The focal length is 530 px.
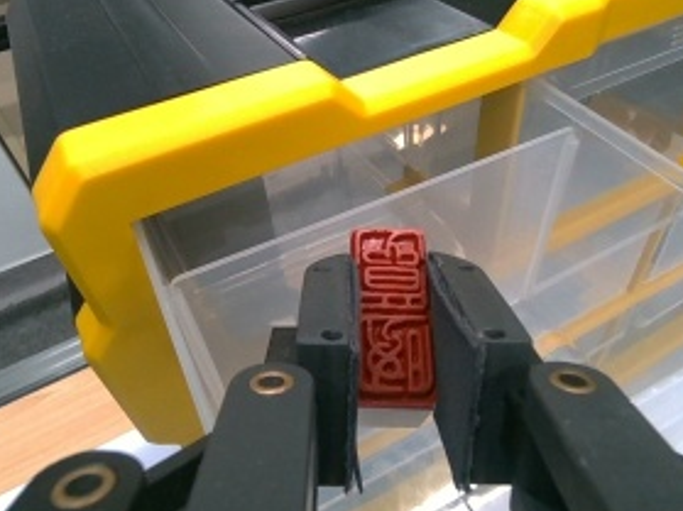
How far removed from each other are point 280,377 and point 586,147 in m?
0.113

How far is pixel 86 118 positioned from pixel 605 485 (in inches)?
4.67

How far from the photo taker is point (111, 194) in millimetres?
109

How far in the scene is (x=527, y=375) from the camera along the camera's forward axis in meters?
0.077

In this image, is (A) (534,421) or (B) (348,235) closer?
(A) (534,421)

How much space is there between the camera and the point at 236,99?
0.390ft

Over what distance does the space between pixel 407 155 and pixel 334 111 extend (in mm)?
38

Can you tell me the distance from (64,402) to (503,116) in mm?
441

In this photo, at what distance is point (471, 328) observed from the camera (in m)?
0.080

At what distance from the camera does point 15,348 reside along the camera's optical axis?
4.281 feet

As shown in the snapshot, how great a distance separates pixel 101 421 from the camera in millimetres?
433

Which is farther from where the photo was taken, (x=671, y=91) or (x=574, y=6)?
(x=671, y=91)

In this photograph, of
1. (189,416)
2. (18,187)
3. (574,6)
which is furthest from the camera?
(18,187)

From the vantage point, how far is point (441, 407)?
0.290 feet

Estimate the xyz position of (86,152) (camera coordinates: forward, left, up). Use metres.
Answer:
(0.108, 0.052, 0.021)

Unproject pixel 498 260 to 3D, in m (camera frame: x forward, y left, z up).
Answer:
(0.167, -0.049, -0.002)

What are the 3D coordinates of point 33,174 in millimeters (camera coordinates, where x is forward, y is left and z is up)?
(126, 74, 19)

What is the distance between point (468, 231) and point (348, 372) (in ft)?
0.281

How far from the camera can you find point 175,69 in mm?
131

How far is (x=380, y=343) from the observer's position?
9.5 centimetres

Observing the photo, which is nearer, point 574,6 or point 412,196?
point 412,196

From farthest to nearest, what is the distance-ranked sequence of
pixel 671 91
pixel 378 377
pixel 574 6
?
pixel 671 91 > pixel 574 6 > pixel 378 377

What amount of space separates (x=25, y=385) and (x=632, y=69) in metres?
1.385
